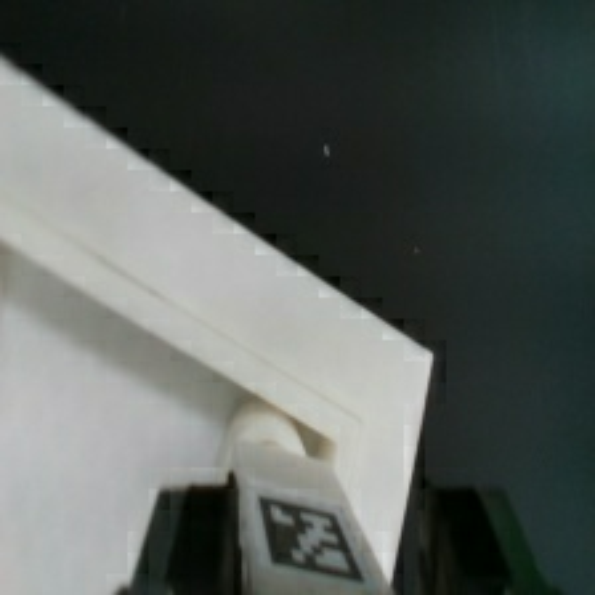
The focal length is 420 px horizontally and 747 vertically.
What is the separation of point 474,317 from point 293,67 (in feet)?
0.307

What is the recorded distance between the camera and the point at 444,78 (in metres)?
0.171

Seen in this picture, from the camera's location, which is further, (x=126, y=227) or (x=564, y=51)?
(x=564, y=51)

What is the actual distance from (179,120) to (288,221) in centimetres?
4.5

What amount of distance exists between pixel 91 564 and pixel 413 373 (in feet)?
0.394

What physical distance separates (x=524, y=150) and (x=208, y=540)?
0.162m

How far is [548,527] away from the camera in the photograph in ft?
0.601

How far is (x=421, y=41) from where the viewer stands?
16.9 centimetres

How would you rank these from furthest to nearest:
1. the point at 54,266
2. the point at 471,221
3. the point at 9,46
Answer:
the point at 471,221 > the point at 9,46 > the point at 54,266

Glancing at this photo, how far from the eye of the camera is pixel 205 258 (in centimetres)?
12.9

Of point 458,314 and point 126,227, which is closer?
point 126,227

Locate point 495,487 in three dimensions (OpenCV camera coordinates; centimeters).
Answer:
(8.2, 4.7, 17.9)

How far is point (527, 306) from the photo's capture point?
0.179 metres

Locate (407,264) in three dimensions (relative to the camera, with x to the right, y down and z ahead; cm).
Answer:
(4.3, -0.6, 17.0)

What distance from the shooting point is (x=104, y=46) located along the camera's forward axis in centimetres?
15.1

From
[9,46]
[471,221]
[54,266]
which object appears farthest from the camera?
[471,221]

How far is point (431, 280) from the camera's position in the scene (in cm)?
17.2

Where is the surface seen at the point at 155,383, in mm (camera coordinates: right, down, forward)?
(-53, 19, 153)

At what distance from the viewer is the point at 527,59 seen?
0.176 meters

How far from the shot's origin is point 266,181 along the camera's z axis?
161 millimetres

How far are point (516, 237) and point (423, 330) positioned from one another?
0.046 meters

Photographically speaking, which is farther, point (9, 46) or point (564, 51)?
point (564, 51)

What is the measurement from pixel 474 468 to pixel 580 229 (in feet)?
0.245
